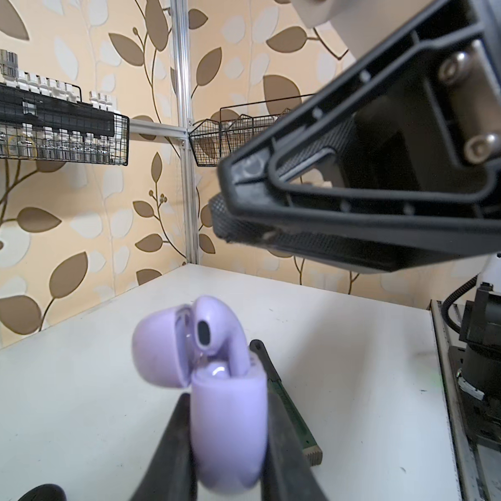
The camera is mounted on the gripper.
<question>What's the distance from the claw tips to the tall earbud at (210, 330)? Reply in plain English.</question>
<answer>The Euclidean distance from the gripper fingertips to the tall earbud at (210, 330) is 38 mm.</answer>
<question>whats the distance gripper tips -> the lilac case at (227, 433)
Reply in plain English.</question>
<answer>The lilac case at (227, 433) sits 34 mm from the gripper's fingertips.</answer>
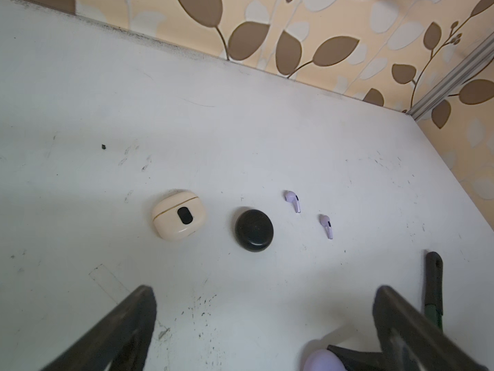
<question>What's the distance from the claw tips to the black case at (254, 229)? Reply in plain English.</question>
<answer>The Euclidean distance from the gripper fingertips to the black case is 185 mm.</answer>
